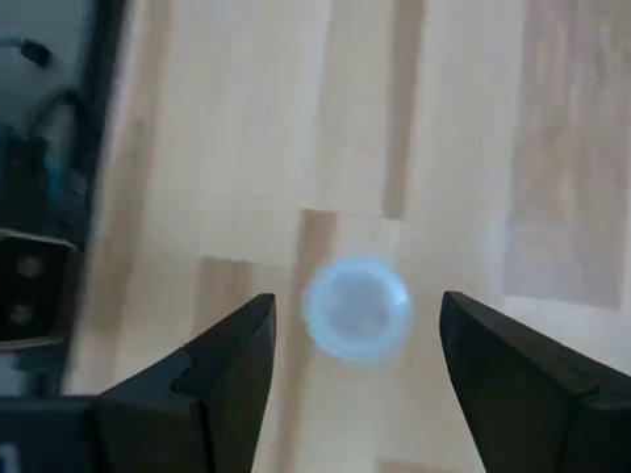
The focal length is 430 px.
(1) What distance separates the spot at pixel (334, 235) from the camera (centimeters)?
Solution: 18.8 cm
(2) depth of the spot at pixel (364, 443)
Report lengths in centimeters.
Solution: 17.6 cm
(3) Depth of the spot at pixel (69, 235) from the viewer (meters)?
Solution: 0.186 m
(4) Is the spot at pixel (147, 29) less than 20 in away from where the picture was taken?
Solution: Yes
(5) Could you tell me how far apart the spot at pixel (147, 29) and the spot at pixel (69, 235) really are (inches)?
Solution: 4.3 in
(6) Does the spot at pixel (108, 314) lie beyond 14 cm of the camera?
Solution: Yes
